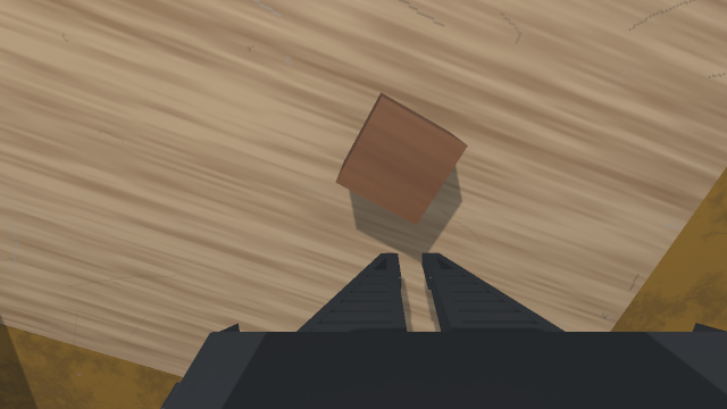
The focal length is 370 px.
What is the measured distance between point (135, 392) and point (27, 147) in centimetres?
11.7

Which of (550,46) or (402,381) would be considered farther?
(550,46)

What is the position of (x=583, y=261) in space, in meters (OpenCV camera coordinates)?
(0.085, 0.022, 0.142)

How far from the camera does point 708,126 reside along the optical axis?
12.4 centimetres

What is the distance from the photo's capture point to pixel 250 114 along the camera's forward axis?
12.8cm

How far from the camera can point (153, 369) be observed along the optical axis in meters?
0.168

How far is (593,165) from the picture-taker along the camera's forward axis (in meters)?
0.129

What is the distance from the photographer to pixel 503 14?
115mm

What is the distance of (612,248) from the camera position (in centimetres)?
13.9

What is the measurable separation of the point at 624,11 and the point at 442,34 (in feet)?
0.183

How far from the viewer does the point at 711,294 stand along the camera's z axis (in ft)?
0.476

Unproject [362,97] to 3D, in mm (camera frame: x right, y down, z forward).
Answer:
(0, -36, 124)

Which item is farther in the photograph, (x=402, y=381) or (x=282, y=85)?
(x=282, y=85)

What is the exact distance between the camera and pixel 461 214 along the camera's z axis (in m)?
0.137

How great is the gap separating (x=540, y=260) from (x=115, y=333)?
0.182 metres

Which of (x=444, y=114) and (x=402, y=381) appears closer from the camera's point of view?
(x=402, y=381)
